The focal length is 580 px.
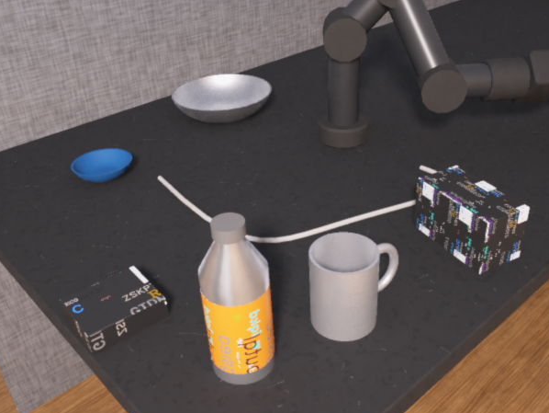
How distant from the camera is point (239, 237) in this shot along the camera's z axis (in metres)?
0.49

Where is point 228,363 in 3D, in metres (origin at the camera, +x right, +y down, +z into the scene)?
(-0.044, 0.148, 0.550)

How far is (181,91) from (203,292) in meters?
0.69

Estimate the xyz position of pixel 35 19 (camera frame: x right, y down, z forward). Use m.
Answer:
(-0.471, -0.367, 1.167)

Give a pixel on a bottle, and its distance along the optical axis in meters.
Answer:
[237,304], 0.508 meters

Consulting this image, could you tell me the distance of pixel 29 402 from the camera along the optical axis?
58.90 inches

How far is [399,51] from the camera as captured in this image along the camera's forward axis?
4.579 ft

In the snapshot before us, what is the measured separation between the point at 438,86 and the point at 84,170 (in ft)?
1.85

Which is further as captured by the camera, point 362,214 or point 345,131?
point 345,131

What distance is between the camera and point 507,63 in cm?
86.5

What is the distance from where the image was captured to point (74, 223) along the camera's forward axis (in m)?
0.83

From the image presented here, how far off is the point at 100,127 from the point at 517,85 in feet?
2.40

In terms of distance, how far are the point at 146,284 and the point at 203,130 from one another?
1.552 feet

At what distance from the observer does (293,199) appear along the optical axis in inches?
33.43

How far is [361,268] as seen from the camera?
2.060 feet

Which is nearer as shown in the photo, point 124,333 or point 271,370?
point 271,370

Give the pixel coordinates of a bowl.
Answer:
(102, 165)

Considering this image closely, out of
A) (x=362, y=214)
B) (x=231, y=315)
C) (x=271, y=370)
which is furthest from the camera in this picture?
(x=362, y=214)

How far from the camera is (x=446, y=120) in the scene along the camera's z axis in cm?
105.0
